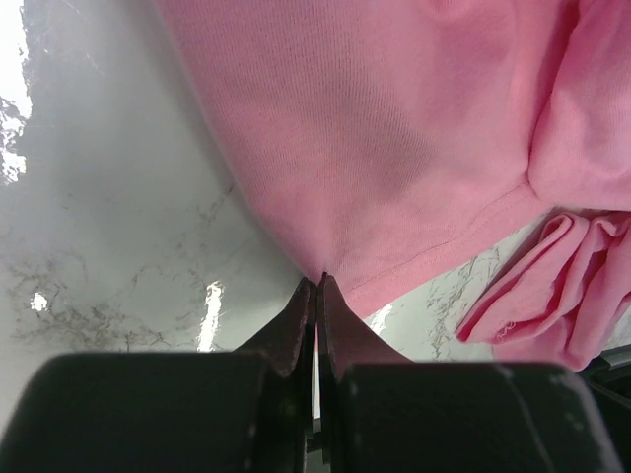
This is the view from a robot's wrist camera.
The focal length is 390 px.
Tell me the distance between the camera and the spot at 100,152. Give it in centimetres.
The depth is 9.6 centimetres.
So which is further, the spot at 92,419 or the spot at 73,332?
The spot at 73,332 is farther.
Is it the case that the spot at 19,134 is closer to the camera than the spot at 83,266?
Yes
